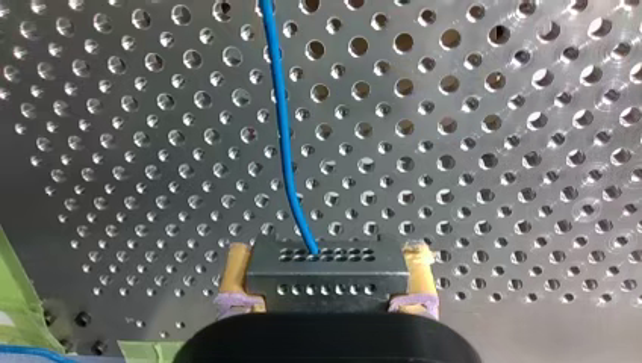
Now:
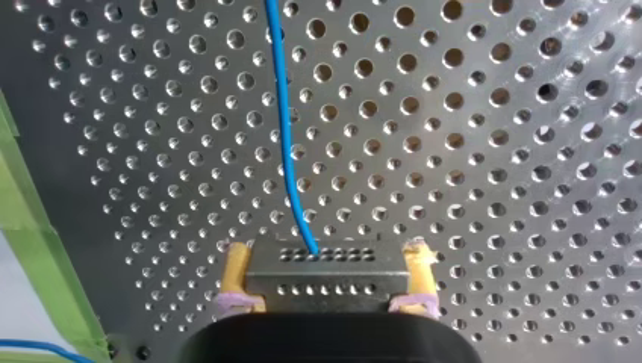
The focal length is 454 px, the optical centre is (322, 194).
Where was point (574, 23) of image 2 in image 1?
out of view
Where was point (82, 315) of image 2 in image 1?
[15, 278]
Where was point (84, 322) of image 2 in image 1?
[17, 287]
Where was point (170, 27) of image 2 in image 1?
out of view
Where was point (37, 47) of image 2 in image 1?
out of view
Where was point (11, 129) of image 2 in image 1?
out of view
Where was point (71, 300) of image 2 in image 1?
[2, 262]
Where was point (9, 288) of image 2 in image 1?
out of view
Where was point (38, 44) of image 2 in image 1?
out of view
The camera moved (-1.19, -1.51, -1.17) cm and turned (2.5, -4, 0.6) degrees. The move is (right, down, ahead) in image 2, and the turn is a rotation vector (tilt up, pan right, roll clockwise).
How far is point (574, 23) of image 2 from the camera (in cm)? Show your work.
In image 1: out of view, so can't triangulate
Depth: about 19.1 cm
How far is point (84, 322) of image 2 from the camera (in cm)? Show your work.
In image 1: (17, 287)
Lens distortion: small
With the camera's turn undone = (17, 287) rotated by (-2.5, 4, -0.6) degrees = (59, 306)
Parallax in x = 59 - 84 = -25 px
Pixels from centre = 59 - 322 = -263 px
Depth = (focal length * move right - pixels from centre * move ahead) / parallax = (454 * (-1.19) - (-263) * (-1.17)) / (-25) = (-540.26 - 307.71) / (-25) = -847.97 / (-25) = 33.9 cm
